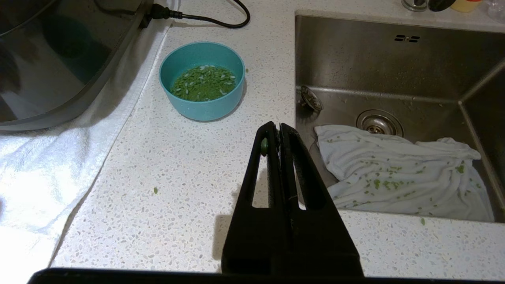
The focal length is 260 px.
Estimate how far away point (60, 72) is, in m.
0.234
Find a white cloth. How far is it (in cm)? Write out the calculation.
Location: (404, 178)
Opposite edges: (326, 165), (481, 179)
Size in the image = √((481 − 326)² + (179 − 165)²) = 156 px
Physical size ≈ 31.4 cm
Depth = focal length × physical size ÷ size in the image = 260 × 31.4 ÷ 156 = 52.3 cm
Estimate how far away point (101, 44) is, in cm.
26.4
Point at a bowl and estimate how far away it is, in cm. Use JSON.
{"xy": [195, 54], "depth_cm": 34.7}
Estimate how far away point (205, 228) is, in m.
0.264
